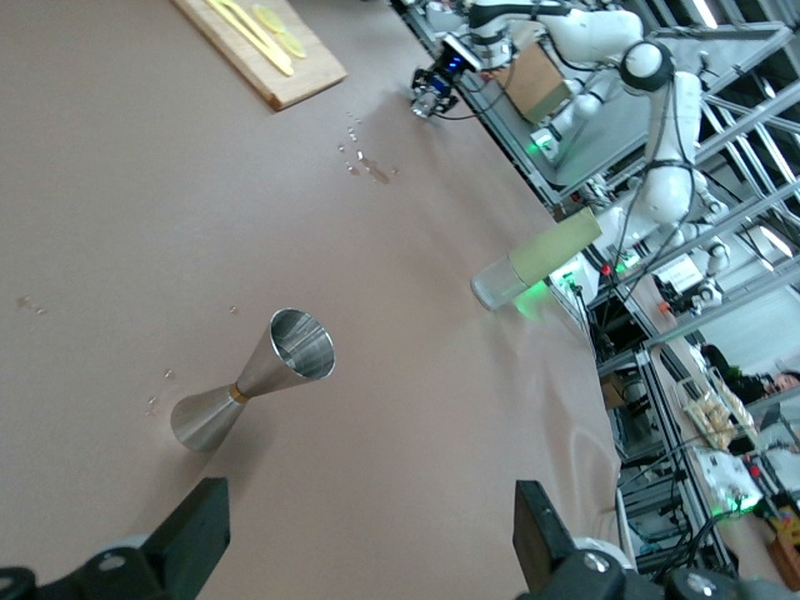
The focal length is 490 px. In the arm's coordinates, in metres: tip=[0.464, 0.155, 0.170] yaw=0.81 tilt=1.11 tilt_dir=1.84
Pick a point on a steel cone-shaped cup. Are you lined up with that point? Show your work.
Steel cone-shaped cup: at (213, 411)
Spot straight below the gripper: (139, 596)
Gap right in the picture ≈ 0.000 m
Gap up in the picture ≈ 0.103 m
Picture right, in the arm's axes = (cos(yaw), sin(yaw)) = (cos(0.81), sin(0.81)) = (0.689, 0.724)
Picture up, in the arm's axes = (-sin(yaw), cos(yaw)) = (-0.724, 0.689)
Move = gap right × picture right + gap up × picture up = 0.000 × (0.689, 0.724) + 0.103 × (-0.724, 0.689) = (-0.075, 0.071) m
Target = tip + move = (0.464, 0.155) + (-0.075, 0.071) = (0.389, 0.226) m
Length of the move = √((-0.075)² + 0.071²) = 0.103 m
Lined up (within 0.02 m)? 0.103 ≥ 0.02, so no
